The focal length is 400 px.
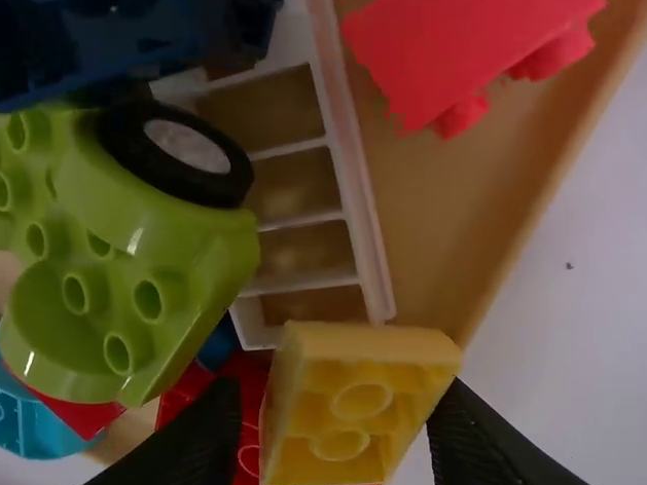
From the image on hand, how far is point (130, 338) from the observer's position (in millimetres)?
78

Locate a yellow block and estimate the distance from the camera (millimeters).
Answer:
[349,404], 79 millimeters

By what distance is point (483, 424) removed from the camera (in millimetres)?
65

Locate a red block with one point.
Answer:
[458,60]

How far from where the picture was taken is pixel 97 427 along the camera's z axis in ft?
0.362

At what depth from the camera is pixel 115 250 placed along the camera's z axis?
7.6 cm

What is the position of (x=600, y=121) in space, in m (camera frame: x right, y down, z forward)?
(0.059, -0.026, 0.084)

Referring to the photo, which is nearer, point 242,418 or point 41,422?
point 242,418

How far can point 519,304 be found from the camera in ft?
0.335

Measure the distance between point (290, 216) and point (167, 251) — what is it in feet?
0.131

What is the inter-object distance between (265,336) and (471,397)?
0.182 ft

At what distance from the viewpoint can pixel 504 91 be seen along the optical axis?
84 millimetres

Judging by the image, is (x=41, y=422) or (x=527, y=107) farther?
(x=41, y=422)

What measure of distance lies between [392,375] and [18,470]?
228 mm

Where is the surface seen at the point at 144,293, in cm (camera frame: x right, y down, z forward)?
(-3.3, 0.9, 7.5)

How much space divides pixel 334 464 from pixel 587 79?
9.7cm

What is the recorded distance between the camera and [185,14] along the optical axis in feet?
0.180

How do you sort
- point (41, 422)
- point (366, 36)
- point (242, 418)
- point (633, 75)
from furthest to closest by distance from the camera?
1. point (41, 422)
2. point (242, 418)
3. point (633, 75)
4. point (366, 36)

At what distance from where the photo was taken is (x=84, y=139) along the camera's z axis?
0.068 metres
